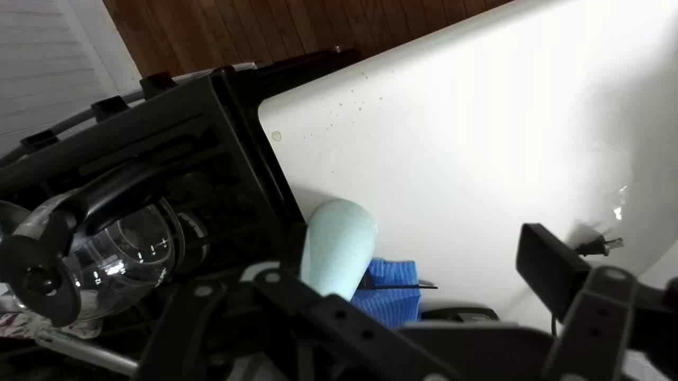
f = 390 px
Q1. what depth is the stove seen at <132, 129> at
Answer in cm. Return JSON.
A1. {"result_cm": 46.9}

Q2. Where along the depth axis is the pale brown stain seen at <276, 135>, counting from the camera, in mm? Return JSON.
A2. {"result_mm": 461}

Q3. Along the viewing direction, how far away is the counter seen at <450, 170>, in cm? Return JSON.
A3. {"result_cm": 43.5}

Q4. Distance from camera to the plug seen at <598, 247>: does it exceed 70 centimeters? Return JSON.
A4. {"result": false}

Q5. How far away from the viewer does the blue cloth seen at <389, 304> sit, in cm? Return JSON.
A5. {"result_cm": 51.7}

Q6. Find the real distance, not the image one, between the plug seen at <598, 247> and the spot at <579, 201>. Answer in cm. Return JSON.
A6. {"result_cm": 5.6}

